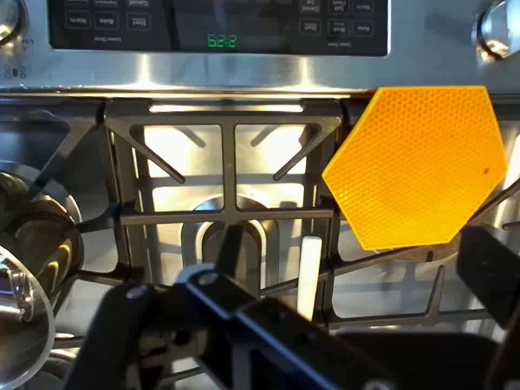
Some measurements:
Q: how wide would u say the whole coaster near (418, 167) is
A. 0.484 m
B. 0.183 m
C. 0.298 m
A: B. 0.183 m
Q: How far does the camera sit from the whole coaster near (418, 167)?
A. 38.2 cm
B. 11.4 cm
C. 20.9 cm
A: A. 38.2 cm
